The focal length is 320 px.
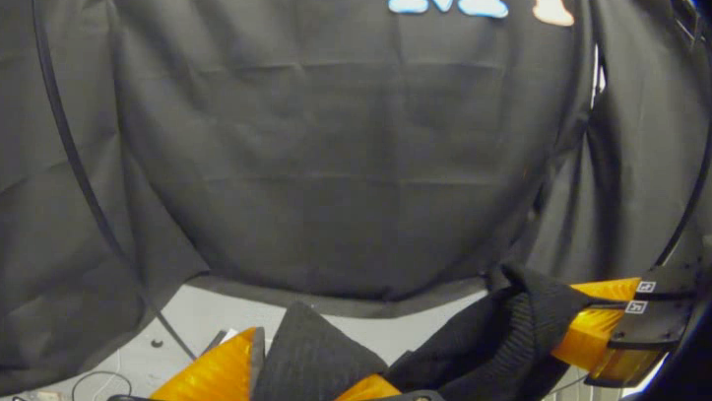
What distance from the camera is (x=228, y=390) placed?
7.5 cm

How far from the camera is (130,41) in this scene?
0.67 metres

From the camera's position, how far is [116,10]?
0.62 metres

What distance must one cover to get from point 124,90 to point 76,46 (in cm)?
25.6

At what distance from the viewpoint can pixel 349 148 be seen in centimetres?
83.0

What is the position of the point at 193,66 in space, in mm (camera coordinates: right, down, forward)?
(-435, -425, 713)

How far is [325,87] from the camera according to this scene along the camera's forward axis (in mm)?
745

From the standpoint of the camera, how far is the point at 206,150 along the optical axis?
0.86 m

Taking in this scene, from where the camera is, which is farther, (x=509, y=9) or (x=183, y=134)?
(x=183, y=134)

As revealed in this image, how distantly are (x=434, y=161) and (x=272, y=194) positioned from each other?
1.619ft

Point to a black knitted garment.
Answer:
(488, 354)

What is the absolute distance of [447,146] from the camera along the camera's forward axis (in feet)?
2.73

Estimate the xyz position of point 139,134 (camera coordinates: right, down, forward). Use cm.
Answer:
(-70.3, -24.0, 83.3)

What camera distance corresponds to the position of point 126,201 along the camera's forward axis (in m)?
0.91

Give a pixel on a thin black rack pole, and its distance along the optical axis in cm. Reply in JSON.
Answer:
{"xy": [58, 107], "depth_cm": 31.1}

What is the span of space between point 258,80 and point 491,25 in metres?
0.65

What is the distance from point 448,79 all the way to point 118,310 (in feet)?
4.68
